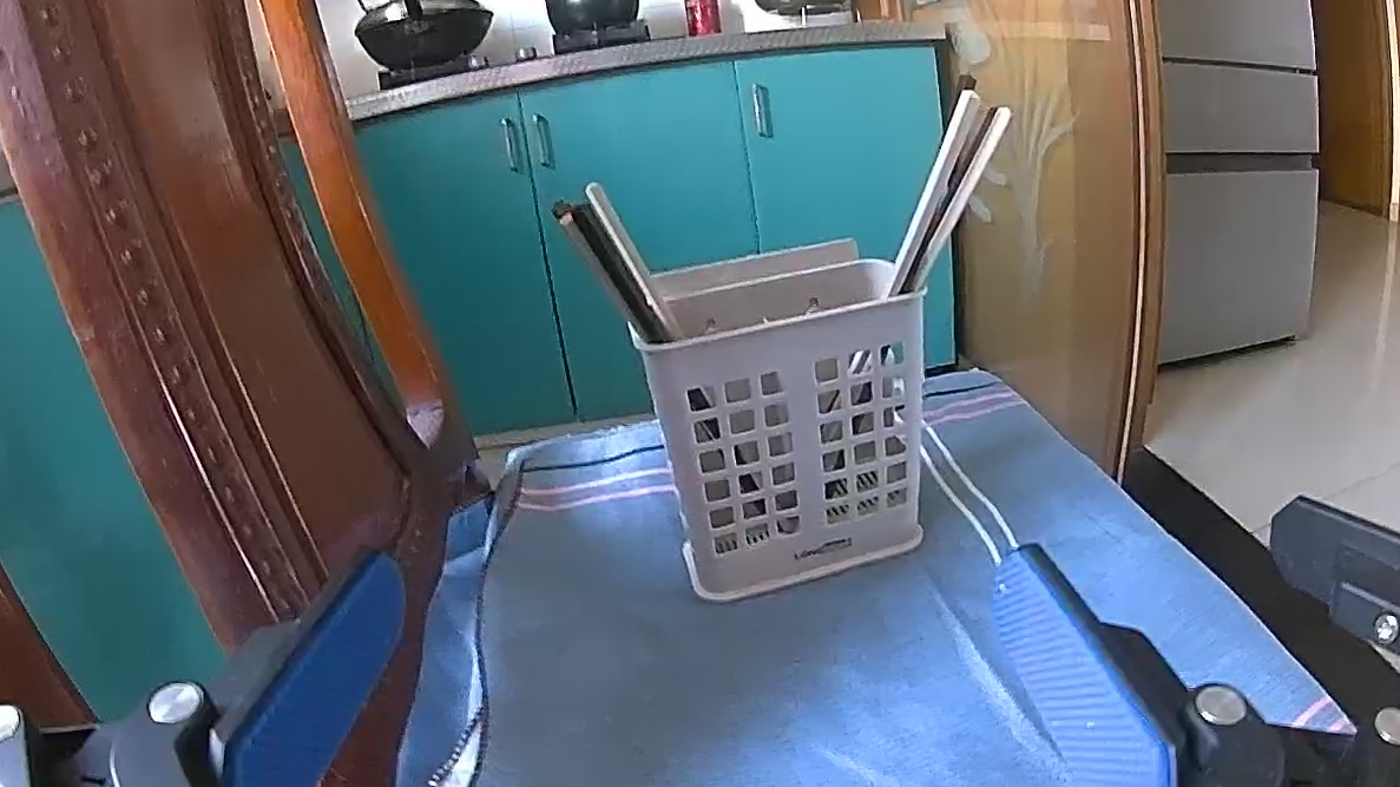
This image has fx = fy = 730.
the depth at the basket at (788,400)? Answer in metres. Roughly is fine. 0.35 metres
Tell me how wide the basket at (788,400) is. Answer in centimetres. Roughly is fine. 13 centimetres
